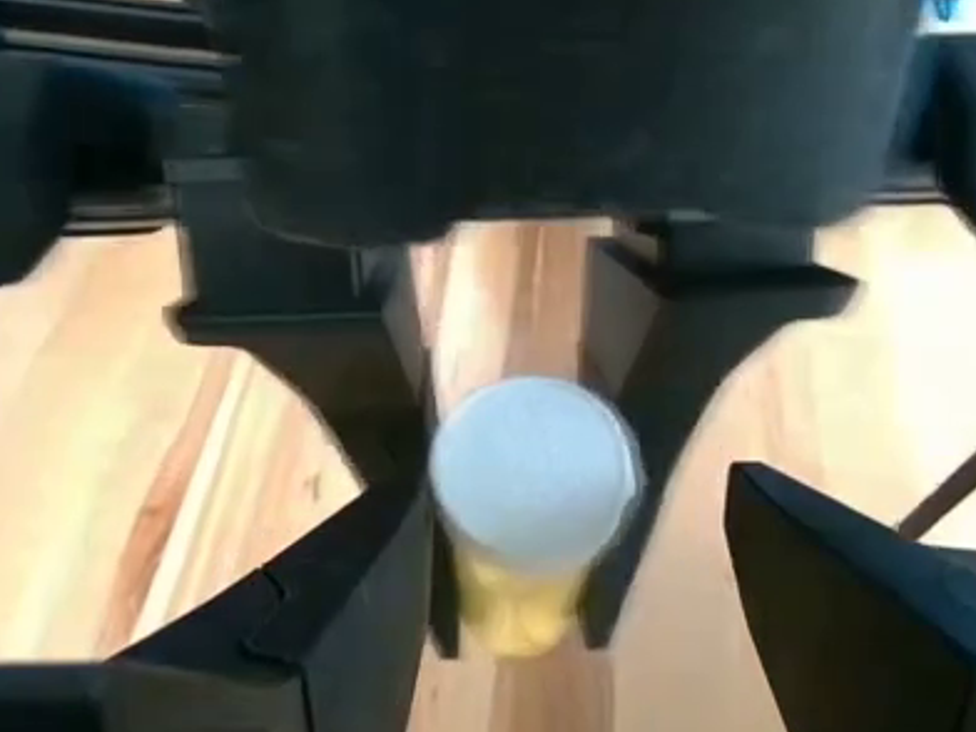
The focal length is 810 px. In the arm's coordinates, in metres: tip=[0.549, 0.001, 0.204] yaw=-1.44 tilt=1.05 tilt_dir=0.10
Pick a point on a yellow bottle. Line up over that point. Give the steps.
Yellow bottle: pixel (536, 476)
Spot straight below the gripper: (593, 494)
Gap right in the image ~ -0.008 m
Gap up in the image ~ -0.001 m
Image right, in the arm's axes = (cos(yaw), sin(yaw)) = (cos(-1.44), sin(-1.44)) = (0.130, -0.991)
Image up, in the arm's axes = (-sin(yaw), cos(yaw)) = (0.991, 0.130)
Move = gap right * image right + gap up * image up = -0.008 * (0.130, -0.991) + (-0.001) * (0.991, 0.130) = (-0.002, 0.008) m
Goal = tip + move = (0.549, 0.001) + (-0.002, 0.008) = (0.547, 0.009) m
Length of the move = sqrt((-0.002)**2 + 0.008**2) = 0.008 m
Lined up before the move (within 0.02 m)? 0.008 < 0.02, so yes
